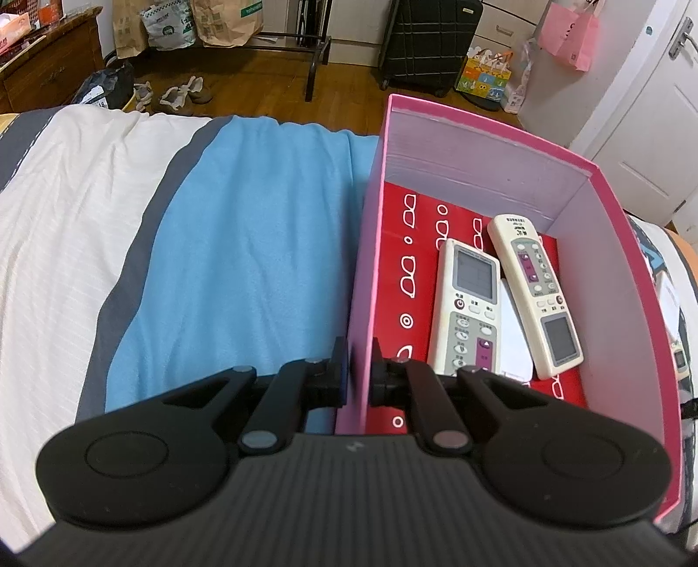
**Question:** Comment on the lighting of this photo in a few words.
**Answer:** Evenly lit indoors, clearly visible.

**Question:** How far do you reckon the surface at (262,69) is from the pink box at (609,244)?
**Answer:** Approx. 1483 mm

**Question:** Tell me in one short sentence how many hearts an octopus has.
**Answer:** An octopus has three hearts.

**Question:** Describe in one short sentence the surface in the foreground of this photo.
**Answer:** It is a bed-like surface covered with a fabric sheet in blue, white and dark grey stripes.

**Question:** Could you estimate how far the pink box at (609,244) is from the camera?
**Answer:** Approx. 211 mm

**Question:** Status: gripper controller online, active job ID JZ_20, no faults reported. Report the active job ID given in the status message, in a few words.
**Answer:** The job ID is JZ_20.

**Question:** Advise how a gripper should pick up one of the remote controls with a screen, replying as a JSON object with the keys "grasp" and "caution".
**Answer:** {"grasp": "close the fingers across the narrow sides of the body", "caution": "avoid pressing the buttons or the screen"}

